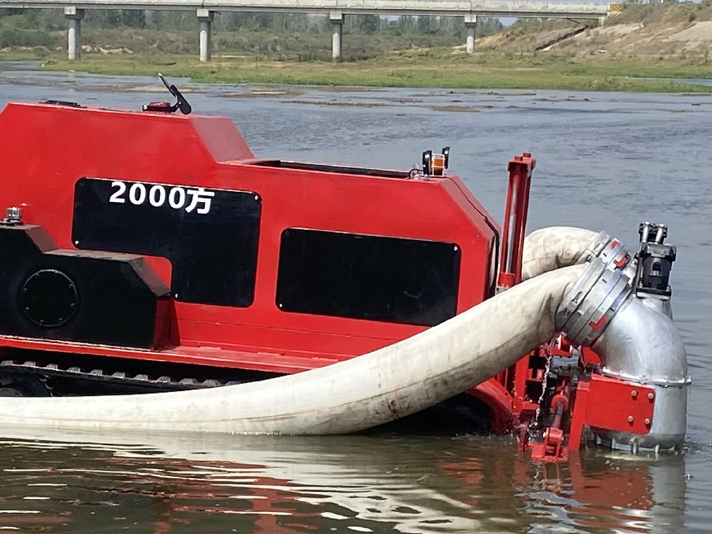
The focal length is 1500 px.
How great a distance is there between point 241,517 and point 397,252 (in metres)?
2.10

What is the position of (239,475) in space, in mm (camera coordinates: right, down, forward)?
(-589, 1051, 7663)

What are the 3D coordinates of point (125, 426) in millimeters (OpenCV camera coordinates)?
(-1254, 865, 8225)

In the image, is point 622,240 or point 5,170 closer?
point 5,170

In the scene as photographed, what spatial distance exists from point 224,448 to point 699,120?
33.5 m

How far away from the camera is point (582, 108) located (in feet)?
152

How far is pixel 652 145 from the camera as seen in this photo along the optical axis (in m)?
31.0

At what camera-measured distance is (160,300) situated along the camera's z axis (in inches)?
331

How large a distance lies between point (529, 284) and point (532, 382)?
1178mm

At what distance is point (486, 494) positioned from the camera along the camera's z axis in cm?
749

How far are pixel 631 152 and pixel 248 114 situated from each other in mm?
13868

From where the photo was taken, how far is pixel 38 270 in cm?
843

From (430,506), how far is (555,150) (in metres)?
22.6

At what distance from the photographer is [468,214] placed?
8414 millimetres

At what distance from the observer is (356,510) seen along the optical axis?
7158mm

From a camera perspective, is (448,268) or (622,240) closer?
(448,268)

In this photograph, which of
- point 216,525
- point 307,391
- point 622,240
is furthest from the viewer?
point 622,240

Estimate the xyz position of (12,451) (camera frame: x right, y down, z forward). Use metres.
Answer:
(-1.82, 0.98, 7.99)

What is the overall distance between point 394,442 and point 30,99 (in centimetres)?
3981

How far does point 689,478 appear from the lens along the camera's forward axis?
7.85 meters

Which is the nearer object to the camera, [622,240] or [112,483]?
[112,483]

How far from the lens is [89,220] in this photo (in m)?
8.69

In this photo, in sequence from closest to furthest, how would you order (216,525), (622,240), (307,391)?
(216,525) < (307,391) < (622,240)
